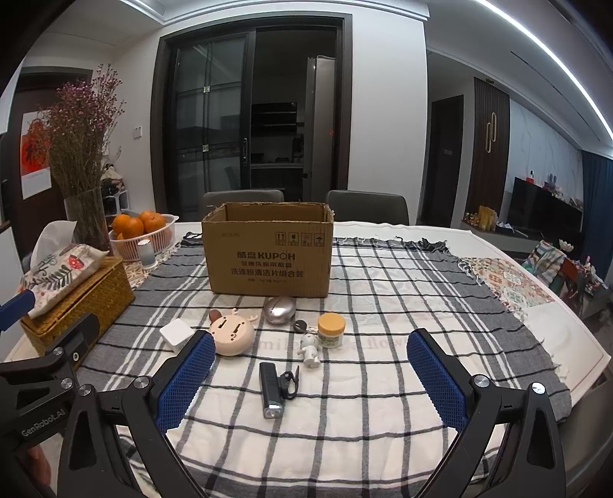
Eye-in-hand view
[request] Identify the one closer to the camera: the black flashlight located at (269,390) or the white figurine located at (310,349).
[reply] the black flashlight
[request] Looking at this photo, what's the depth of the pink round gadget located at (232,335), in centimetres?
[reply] ~30.7 cm
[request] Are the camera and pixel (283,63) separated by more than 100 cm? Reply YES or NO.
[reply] YES
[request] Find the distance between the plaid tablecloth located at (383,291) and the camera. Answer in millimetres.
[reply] ~474 mm
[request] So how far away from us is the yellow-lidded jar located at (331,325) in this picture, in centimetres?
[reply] ~32.7 cm
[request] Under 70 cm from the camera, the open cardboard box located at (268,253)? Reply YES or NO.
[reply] YES
